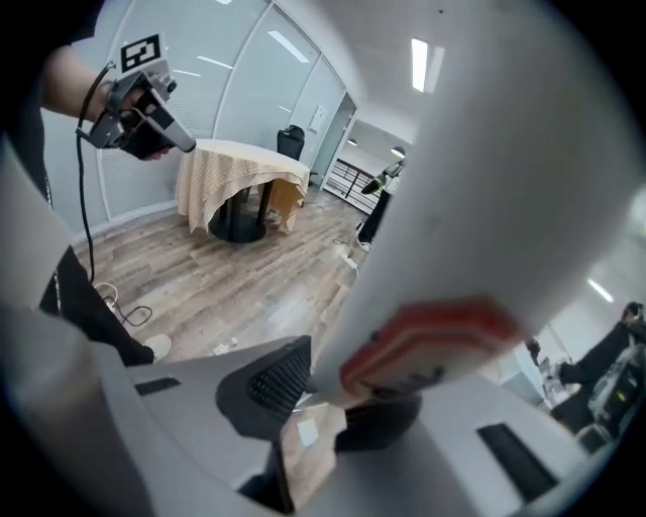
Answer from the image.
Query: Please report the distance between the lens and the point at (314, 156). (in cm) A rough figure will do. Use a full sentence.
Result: From the viewpoint of this photo, the point at (314, 156) is 280 cm away.
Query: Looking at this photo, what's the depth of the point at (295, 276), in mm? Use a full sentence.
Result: The point at (295, 276) has a depth from the camera of 1256 mm.
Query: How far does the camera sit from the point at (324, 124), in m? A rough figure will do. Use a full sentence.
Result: Along the camera's viewing axis, the point at (324, 124) is 2.38 m out.
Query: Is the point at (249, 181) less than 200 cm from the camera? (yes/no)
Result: yes
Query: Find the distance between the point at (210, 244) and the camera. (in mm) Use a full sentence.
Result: The point at (210, 244) appears at a camera distance of 1094 mm.
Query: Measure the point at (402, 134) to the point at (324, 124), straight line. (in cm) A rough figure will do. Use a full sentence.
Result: The straight-line distance between the point at (402, 134) and the point at (324, 124) is 186 cm.
